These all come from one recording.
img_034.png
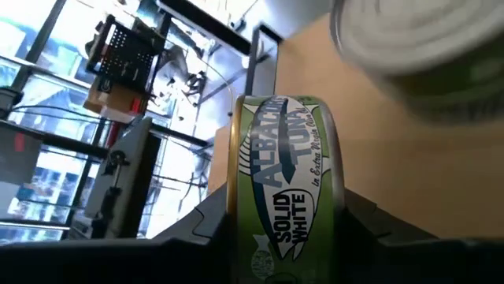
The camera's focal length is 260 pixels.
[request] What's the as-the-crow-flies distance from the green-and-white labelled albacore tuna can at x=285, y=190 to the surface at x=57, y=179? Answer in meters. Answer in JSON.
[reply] {"answer_m": 3.39}
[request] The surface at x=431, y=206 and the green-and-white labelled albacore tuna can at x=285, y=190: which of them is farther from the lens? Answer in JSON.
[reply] {"answer": "surface at x=431, y=206"}
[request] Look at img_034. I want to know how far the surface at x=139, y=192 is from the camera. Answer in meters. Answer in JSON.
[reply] {"answer_m": 0.68}
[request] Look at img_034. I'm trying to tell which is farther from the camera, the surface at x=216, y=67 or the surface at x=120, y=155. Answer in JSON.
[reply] {"answer": "surface at x=216, y=67"}
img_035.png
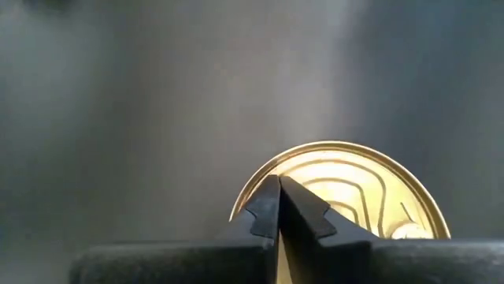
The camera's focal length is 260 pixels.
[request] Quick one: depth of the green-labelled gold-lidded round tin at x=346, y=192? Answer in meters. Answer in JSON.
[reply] {"answer_m": 0.10}
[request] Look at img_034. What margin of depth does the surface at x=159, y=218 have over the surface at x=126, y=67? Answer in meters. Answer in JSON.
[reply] {"answer_m": 0.72}
